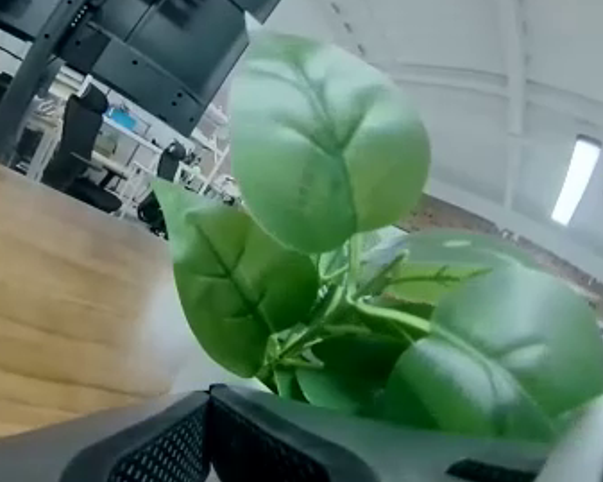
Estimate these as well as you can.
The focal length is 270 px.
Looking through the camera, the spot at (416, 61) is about 242.2 cm away.
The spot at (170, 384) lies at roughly 16.9 cm from the camera.
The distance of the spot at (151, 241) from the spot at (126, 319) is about 29.4 cm.
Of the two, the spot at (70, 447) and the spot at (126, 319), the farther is the spot at (126, 319).
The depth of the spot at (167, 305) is 27.6 cm.
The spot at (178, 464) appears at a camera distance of 6.4 cm.
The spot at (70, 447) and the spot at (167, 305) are 25.5 cm apart.
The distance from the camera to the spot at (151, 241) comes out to 45.3 cm.
